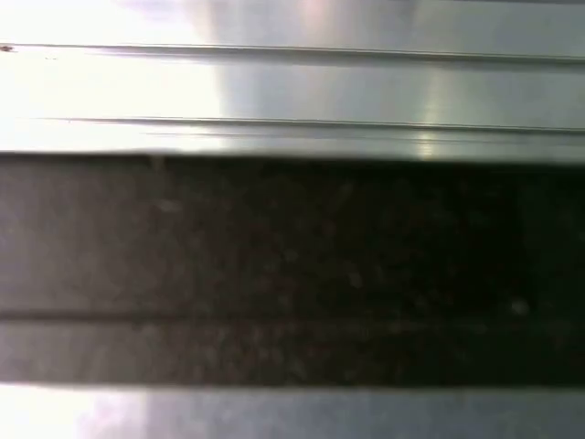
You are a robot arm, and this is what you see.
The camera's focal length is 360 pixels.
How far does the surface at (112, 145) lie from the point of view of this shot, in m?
About 0.200 m.

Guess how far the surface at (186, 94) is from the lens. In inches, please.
About 7.9 in.

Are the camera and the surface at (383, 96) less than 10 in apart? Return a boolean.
True

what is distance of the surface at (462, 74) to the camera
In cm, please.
About 19.9 cm.

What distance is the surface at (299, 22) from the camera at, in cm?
About 19.7 cm.

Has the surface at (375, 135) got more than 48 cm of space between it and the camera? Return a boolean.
False

